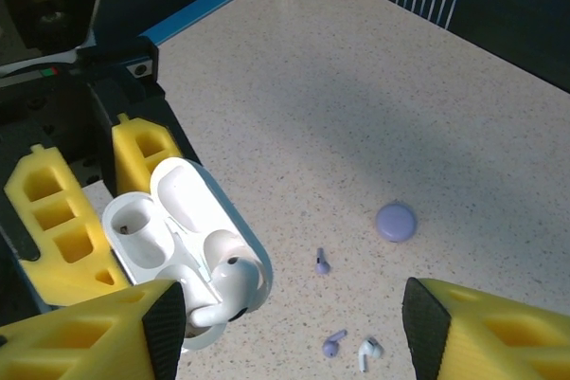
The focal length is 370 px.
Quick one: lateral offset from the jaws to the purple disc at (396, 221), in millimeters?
Right by 131mm
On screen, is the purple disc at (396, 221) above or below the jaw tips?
Above
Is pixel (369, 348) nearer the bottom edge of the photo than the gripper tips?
Yes
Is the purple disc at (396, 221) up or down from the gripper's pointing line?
Down
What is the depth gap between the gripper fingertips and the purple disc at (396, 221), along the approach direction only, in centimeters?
31.0cm
